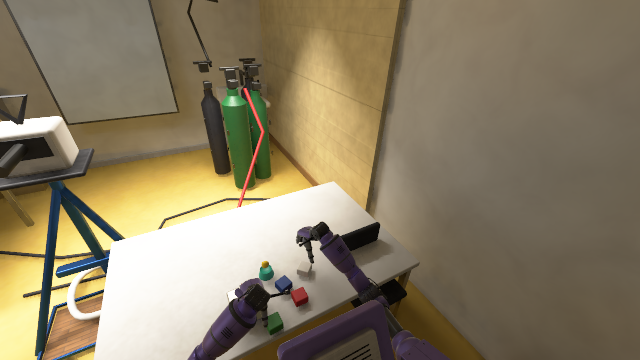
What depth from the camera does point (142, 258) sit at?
1.966 metres

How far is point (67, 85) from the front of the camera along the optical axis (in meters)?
3.620

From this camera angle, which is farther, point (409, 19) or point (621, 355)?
point (409, 19)

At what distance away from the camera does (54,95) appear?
360.6 cm

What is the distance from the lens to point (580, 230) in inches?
54.86

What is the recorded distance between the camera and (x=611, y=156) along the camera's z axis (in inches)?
48.28

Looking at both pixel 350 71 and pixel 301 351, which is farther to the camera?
pixel 350 71

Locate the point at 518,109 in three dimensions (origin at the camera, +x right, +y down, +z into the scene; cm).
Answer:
(115.5, -41.0, 151.4)

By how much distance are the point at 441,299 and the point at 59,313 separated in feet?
11.299

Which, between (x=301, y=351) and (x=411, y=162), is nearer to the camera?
(x=301, y=351)

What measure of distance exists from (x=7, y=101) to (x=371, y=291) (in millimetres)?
5425

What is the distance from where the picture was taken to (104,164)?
14.705 feet

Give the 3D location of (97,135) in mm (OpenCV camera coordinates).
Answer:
(-3694, -739, 4318)

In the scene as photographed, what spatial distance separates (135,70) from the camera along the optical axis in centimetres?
389.8

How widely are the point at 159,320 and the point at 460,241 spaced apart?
7.177ft

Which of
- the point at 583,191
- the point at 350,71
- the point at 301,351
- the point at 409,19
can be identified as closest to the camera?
the point at 301,351

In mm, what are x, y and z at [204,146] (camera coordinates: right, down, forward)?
(-2291, -664, 5159)

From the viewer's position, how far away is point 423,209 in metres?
2.347

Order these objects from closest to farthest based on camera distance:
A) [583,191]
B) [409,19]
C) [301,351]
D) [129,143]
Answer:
1. [301,351]
2. [583,191]
3. [409,19]
4. [129,143]

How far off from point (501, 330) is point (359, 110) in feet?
7.241

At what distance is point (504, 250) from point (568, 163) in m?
0.704

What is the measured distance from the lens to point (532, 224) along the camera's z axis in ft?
5.222

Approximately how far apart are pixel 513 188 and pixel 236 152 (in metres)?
3.149
